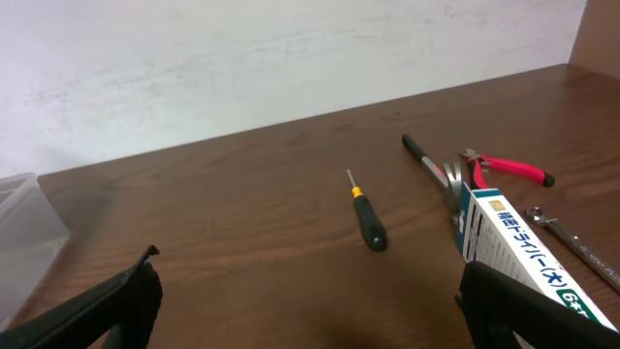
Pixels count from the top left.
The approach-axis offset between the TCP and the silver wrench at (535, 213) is 0.19 m.
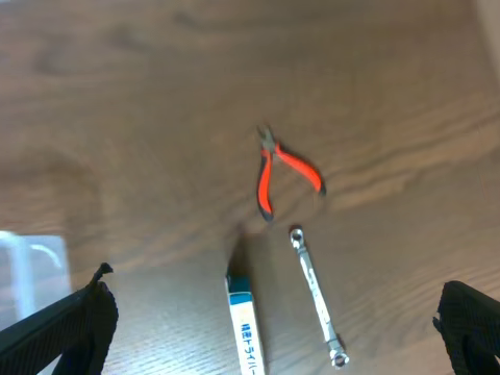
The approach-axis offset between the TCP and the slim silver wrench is 0.20 m.
